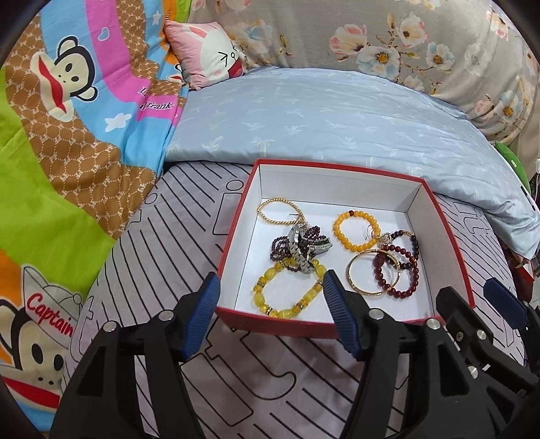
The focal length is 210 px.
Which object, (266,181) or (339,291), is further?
(266,181)

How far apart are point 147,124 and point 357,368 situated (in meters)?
0.530

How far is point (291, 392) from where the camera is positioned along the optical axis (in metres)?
0.133

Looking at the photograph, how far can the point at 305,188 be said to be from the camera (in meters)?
0.268

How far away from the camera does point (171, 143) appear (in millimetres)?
352

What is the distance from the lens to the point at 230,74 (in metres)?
0.731

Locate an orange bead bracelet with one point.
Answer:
[356,228]

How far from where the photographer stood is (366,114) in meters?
0.450

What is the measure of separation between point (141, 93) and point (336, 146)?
1.549 feet

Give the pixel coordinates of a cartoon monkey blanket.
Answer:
[68,135]

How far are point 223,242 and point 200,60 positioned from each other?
753mm

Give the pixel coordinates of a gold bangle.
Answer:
(370, 274)

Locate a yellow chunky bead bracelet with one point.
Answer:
(287, 294)

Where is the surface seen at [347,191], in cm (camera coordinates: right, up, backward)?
(10.2, 3.7, -26.0)

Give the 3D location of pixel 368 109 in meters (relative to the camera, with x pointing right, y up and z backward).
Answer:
(0.279, 0.310, -0.481)

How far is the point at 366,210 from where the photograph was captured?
271 millimetres

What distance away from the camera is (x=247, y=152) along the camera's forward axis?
32.3 cm

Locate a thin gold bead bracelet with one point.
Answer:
(280,211)

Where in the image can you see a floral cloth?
(388, 37)

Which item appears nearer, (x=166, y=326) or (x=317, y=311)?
(x=166, y=326)

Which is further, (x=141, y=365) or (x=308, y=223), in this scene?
(x=308, y=223)

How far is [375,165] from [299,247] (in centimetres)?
19.3

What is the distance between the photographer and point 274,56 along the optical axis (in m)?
0.787
